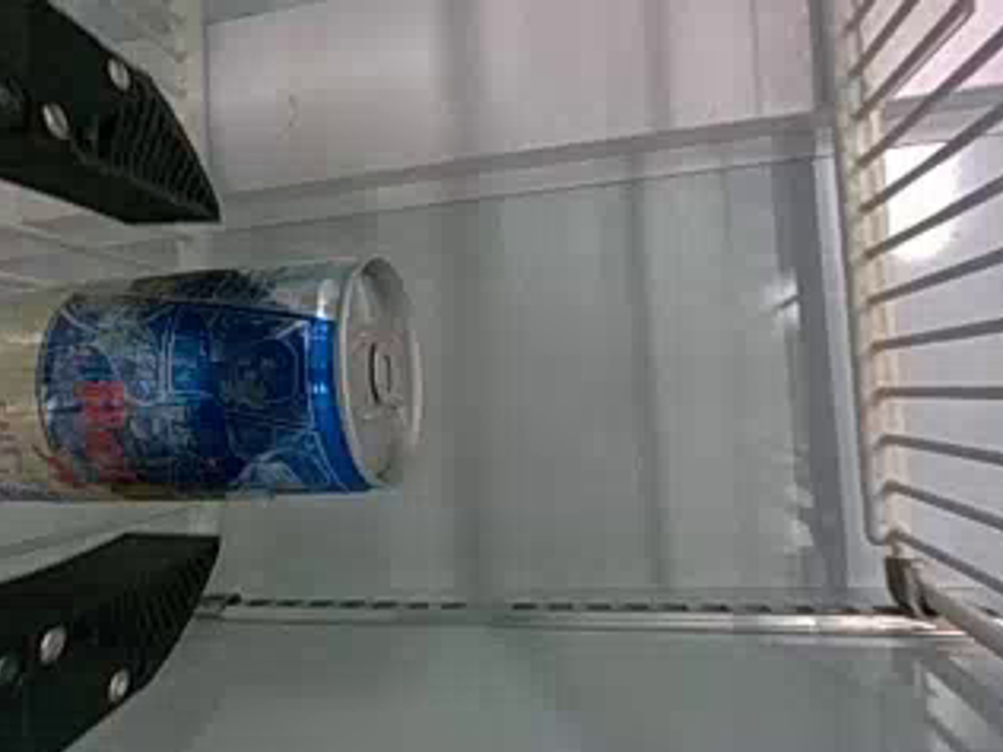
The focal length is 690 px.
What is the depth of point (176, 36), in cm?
31.9
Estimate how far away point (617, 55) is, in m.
0.286
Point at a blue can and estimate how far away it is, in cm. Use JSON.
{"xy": [220, 385], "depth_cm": 13.1}
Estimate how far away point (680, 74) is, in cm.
28.0
